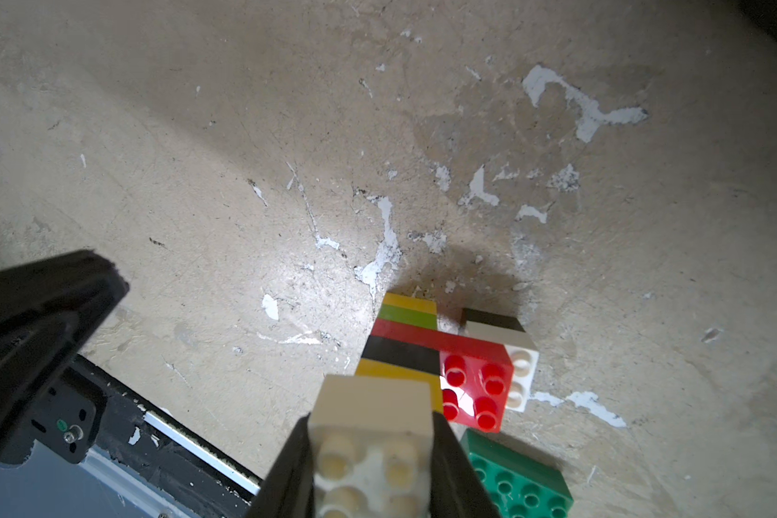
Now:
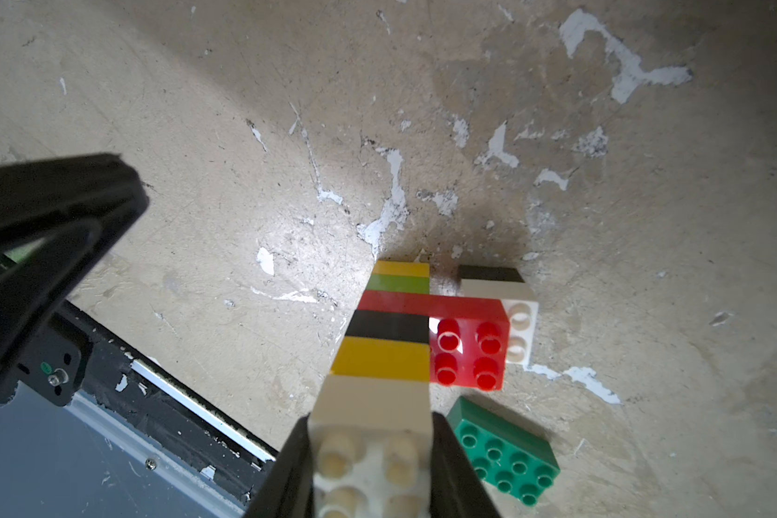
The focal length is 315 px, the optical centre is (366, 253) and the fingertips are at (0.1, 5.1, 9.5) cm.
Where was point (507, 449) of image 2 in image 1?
[518, 481]
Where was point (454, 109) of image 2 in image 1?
[435, 158]
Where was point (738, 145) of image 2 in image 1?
[699, 172]
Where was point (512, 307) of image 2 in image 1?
[514, 353]
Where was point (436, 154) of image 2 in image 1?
[423, 198]
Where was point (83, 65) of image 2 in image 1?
[101, 141]
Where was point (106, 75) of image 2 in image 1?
[121, 149]
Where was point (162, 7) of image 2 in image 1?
[171, 88]
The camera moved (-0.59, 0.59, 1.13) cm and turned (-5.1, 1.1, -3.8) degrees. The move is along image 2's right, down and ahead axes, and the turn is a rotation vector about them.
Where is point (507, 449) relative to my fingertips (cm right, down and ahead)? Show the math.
Same point in image 1: (518, 481)
Lens distortion: small
Without the rotation = (518, 481) rotated by (5.1, -1.1, 3.8) degrees = (489, 448)
Parallax in x = 489 − 507 = -18 px
Pixels from centre = 489 − 366 = 123 px
Depth = (focal length × move right − pixels from centre × move ahead) / parallax = (315 × (-0.59) − 123 × 1.13) / (-18) = (-185.85 − 138.99) / (-18) = -324.84 / (-18) = 18.0 cm
Right of the camera ≈ 8.1 cm
Down from the camera ≈ 10.4 cm
Offset = (right, down, depth) − fingertips = (8.1, 10.4, 18.0) − (0.1, 5.1, 9.5) = (8.0, 5.3, 8.5) cm
Would closing now pinch that exact spot? no
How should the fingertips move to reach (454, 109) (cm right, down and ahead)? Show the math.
Same point in image 1: (435, 158)
Lens distortion: small, but non-square pixels can throw off triangulation
Depth by eye ≈ 16.2 cm
Right of the camera ≈ 4.6 cm
Down from the camera ≈ -6.9 cm
Offset = (right, down, depth) − fingertips = (4.6, -6.9, 16.2) − (0.1, 5.1, 9.5) = (4.5, -12.0, 6.7) cm
Would closing now pinch that exact spot? no
